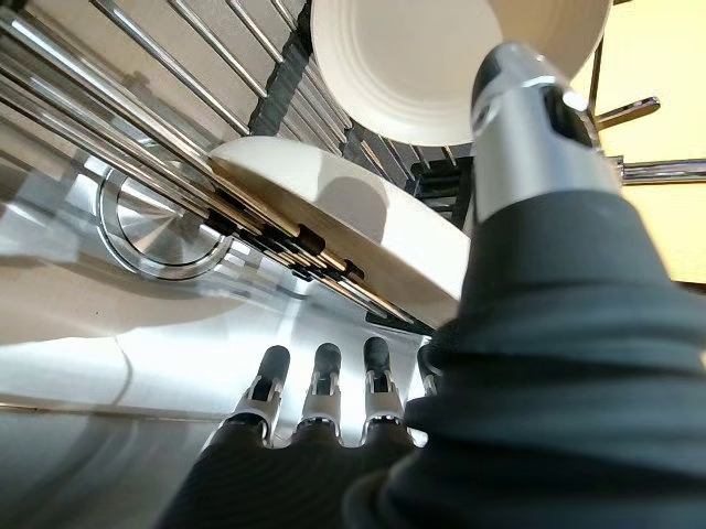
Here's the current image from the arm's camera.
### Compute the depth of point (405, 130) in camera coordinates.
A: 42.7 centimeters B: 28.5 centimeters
B

